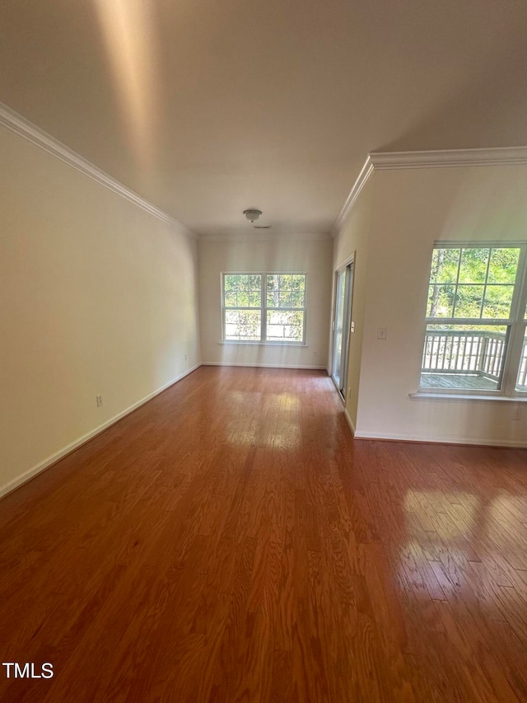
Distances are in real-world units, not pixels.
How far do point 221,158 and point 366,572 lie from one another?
313 centimetres

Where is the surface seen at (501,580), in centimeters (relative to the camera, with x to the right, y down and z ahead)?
(121, 116, 142)

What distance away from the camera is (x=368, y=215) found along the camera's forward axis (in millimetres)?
2580

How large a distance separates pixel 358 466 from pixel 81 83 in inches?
127

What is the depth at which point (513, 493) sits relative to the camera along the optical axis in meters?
2.07

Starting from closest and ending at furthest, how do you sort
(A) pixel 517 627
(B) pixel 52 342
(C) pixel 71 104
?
(A) pixel 517 627, (C) pixel 71 104, (B) pixel 52 342

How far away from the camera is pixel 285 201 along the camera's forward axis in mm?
3539

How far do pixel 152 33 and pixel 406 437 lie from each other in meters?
3.38

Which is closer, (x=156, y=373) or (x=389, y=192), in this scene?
(x=389, y=192)

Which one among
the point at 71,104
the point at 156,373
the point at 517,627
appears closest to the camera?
the point at 517,627

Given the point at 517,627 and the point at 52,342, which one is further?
the point at 52,342

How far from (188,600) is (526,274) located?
3.48 m

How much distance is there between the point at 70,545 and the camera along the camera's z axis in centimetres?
157

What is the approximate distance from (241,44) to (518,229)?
8.40ft

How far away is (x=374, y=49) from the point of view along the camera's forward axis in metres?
1.37

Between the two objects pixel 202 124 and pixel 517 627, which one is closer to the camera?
pixel 517 627

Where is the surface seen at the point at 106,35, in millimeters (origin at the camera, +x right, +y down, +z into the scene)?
(-739, -1485, 1312)

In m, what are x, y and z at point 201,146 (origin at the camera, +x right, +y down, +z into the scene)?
(-0.50, -1.65, 2.24)

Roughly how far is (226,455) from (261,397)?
1533 mm

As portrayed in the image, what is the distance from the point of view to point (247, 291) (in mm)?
5590

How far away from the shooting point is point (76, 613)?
123 centimetres

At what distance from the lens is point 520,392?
105 inches

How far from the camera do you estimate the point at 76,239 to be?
2471 millimetres
